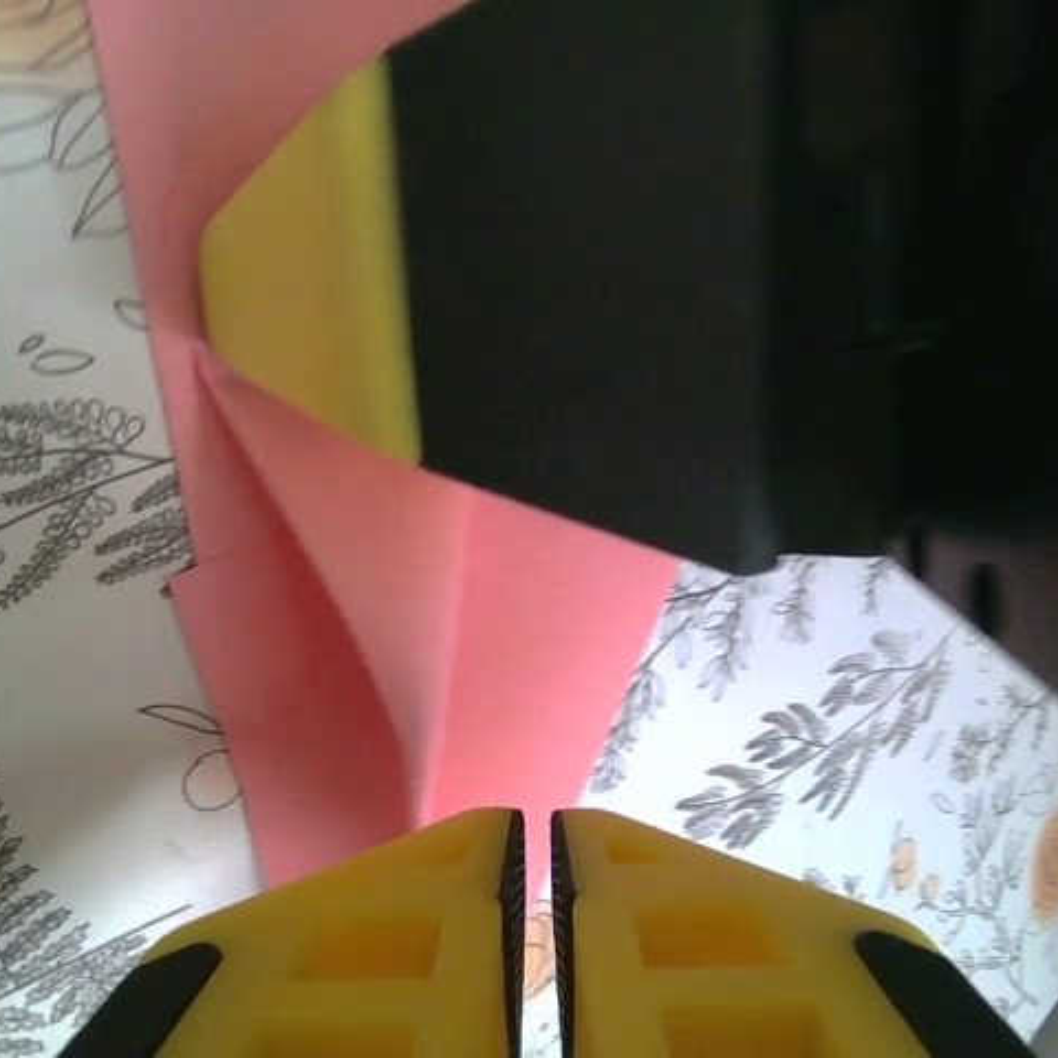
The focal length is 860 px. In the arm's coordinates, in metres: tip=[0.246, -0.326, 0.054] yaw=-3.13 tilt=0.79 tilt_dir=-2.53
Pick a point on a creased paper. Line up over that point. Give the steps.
Creased paper: at (474, 640)
Going straight down, the gripper lands at: (372, 765)
Offset right in the image ≈ 0.018 m
Offset up in the image ≈ 0.016 m
Image right, in the arm's axes = (cos(yaw), sin(yaw)) = (cos(-3.13), sin(-3.13)) = (-1.000, -0.012)
Image up, in the arm's axes = (-sin(yaw), cos(yaw)) = (0.012, -1.000)
Move = offset right × image right + offset up × image up = 0.018 × (-1.000, -0.012) + 0.016 × (0.012, -1.000) = (-0.018, -0.016) m
Target = tip + move = (0.246, -0.326) + (-0.018, -0.016) = (0.228, -0.342) m
Distance to move = √((-0.018)² + (-0.016)²) = 0.024 m
Already lined up (within 0.02 m)? 0.024 ≥ 0.02, so no
